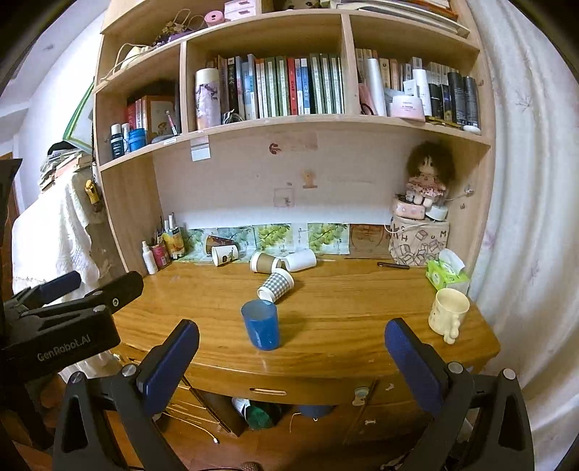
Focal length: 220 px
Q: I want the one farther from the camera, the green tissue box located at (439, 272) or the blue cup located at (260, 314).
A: The green tissue box
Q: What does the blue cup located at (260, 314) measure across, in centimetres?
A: Approximately 6.4 centimetres
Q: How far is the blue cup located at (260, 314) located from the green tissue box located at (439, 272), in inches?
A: Approximately 19.9 inches
